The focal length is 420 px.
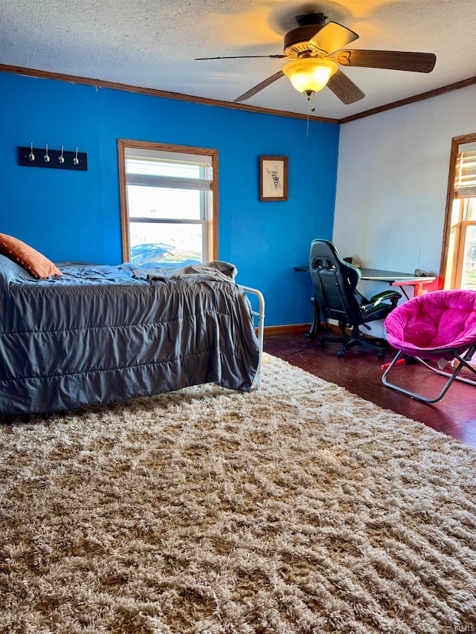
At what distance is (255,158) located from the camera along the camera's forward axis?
4.50m

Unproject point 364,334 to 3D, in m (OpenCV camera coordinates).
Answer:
(1.42, 0.19, 4.67)

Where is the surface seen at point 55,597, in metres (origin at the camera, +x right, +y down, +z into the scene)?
(-0.54, 0.82, 1.23)

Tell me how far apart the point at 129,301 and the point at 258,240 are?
2488 millimetres

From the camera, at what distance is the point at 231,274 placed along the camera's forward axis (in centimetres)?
299

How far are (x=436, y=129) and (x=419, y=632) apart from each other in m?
3.92

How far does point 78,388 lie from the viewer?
94.0 inches

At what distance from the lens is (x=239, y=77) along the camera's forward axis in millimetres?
3555

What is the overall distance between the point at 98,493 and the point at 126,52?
9.86 ft

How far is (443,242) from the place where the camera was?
3803 millimetres

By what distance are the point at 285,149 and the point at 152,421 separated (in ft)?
11.4

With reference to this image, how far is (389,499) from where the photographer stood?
171cm

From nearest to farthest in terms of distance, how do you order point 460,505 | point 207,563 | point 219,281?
1. point 207,563
2. point 460,505
3. point 219,281

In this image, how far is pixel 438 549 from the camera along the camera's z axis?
144cm

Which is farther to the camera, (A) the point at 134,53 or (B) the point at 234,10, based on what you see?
(A) the point at 134,53

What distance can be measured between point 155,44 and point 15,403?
8.40 feet

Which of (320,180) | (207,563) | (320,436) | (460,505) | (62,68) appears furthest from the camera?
(320,180)

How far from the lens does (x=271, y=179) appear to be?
459 centimetres

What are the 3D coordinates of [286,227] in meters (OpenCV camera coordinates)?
(0.56, -1.03, 4.80)

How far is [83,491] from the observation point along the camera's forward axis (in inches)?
68.1

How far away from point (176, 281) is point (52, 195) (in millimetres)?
1777

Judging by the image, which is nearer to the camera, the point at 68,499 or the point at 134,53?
the point at 68,499
